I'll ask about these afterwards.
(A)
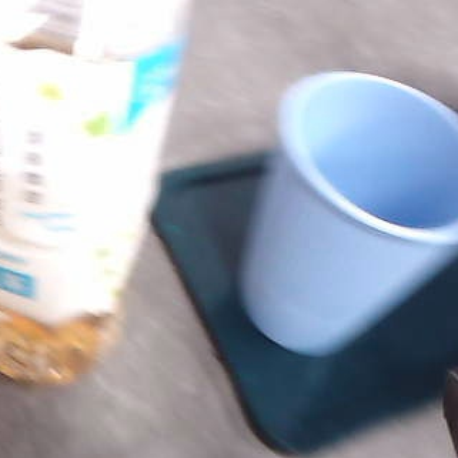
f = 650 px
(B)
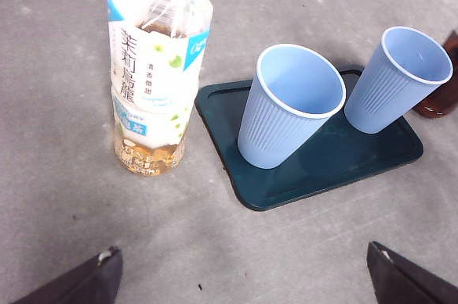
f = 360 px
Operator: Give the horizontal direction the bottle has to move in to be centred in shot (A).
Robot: right
